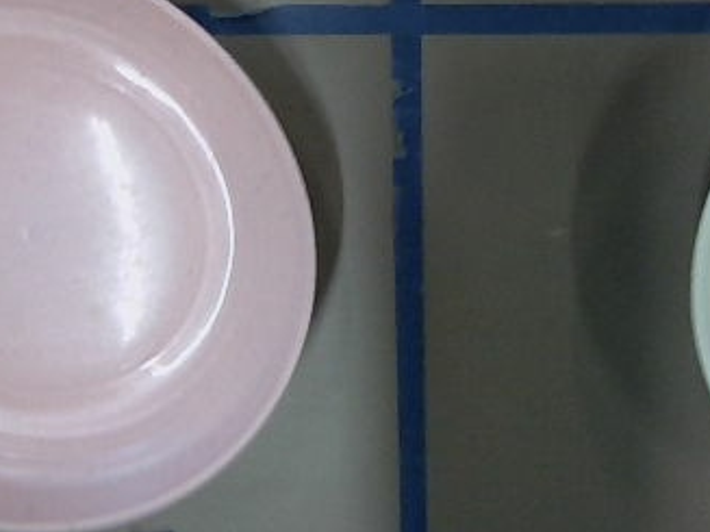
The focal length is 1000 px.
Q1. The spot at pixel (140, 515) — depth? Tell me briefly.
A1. 36.1 centimeters, roughly.

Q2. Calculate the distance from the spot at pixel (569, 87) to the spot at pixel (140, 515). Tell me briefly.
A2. It's about 20.7 centimeters.

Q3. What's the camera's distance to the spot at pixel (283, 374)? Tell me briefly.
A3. Roughly 33.7 centimeters.

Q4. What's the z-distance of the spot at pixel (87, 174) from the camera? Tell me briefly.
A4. 33.1 centimeters from the camera.

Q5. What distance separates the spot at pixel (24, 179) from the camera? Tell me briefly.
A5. Around 33.3 centimeters.

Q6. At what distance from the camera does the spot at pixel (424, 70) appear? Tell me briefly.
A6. I'd estimate 31.4 centimeters.

